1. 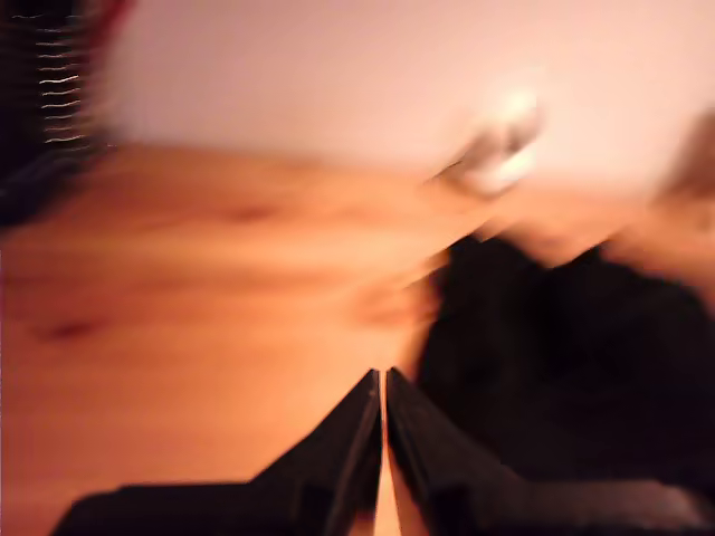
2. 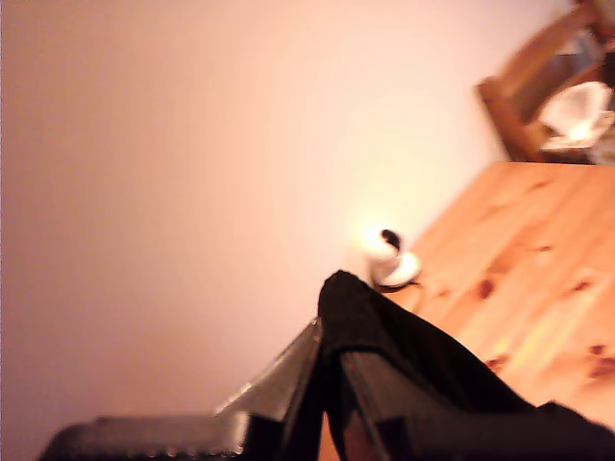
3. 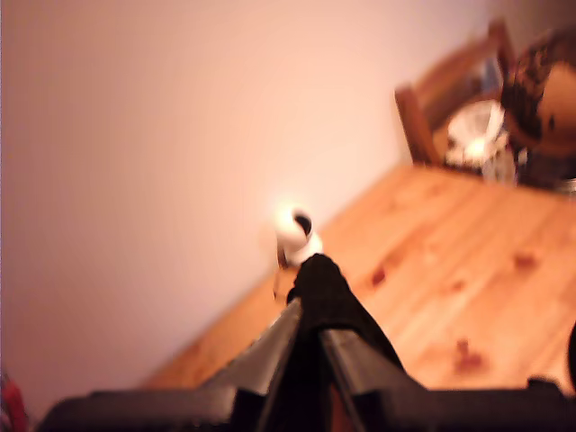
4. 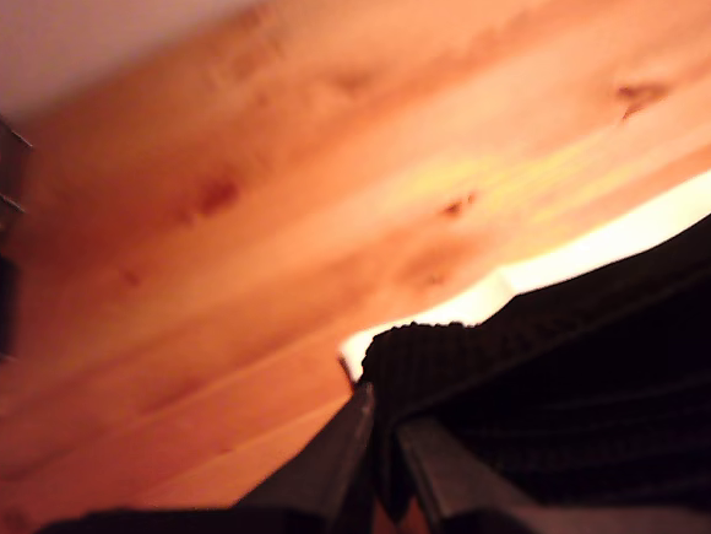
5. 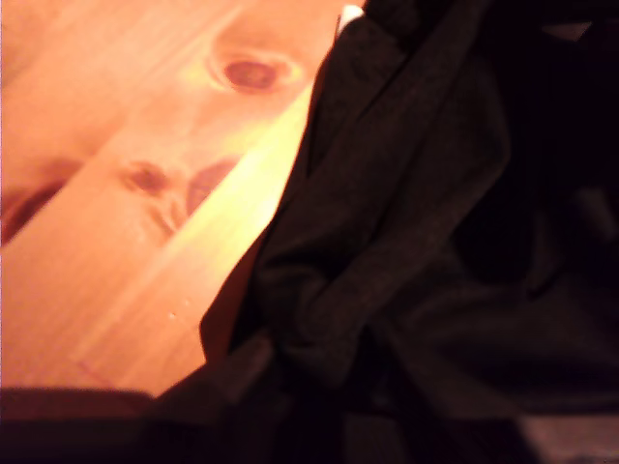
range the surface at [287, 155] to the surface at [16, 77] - 12.5 centimetres
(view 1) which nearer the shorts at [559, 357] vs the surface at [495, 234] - The shorts at [559, 357]
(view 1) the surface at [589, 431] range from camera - 33.5 centimetres
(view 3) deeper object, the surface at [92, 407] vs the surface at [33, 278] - The surface at [33, 278]
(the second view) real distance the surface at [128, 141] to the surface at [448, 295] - 58.4 centimetres
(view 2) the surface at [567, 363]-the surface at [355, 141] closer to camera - The surface at [567, 363]
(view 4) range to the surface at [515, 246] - 36.3 centimetres
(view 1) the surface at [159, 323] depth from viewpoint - 39.3 centimetres
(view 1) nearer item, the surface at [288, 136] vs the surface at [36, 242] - The surface at [36, 242]
